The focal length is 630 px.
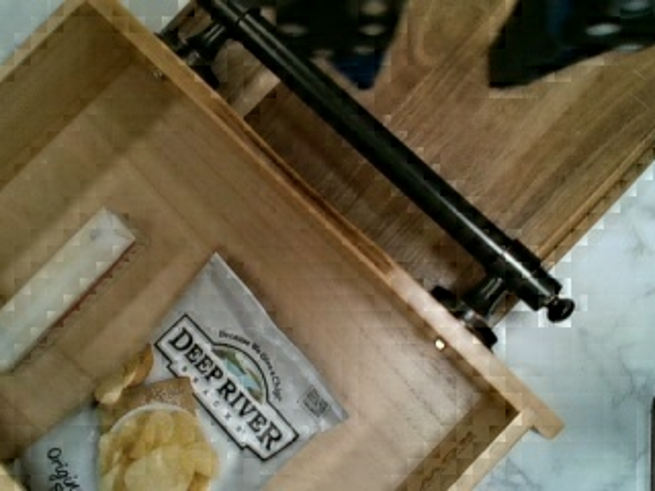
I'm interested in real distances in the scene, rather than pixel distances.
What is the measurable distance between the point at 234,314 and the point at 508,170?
0.677 ft

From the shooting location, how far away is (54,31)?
14.09 inches

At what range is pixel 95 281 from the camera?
0.39 meters

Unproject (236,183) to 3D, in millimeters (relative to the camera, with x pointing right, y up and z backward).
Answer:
(-62, 42, -424)

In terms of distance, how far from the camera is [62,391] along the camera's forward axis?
412 mm

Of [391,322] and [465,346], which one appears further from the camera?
[391,322]

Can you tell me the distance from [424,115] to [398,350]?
162 mm

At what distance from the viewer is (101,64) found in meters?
0.41

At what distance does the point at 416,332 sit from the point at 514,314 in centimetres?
7.6

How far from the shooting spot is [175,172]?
0.43 metres

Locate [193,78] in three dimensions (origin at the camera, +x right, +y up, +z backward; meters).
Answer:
(-0.074, 0.092, -0.345)

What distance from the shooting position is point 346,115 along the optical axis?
0.37 m

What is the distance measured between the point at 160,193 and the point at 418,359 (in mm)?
203

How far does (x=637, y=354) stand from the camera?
42.6 cm

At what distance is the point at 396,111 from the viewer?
17.32 inches

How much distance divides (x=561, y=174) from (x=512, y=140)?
0.130 feet

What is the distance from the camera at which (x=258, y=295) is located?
16.27 inches

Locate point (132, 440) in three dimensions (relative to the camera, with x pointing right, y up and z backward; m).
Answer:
(-0.115, -0.115, -0.371)

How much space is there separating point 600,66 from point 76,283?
14.71 inches

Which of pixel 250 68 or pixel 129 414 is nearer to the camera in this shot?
pixel 129 414
